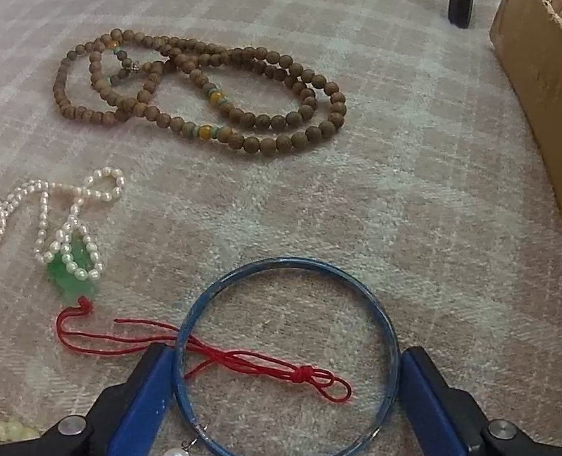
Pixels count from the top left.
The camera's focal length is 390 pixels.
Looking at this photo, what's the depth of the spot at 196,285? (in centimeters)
~12.9 centimeters.

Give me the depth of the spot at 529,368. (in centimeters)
~10.7 centimeters.

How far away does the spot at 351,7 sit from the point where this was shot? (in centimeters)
~21.0 centimeters.

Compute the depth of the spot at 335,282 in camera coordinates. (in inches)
~5.0 inches.

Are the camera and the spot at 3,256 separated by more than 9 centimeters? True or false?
True.

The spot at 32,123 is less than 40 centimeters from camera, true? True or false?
True.

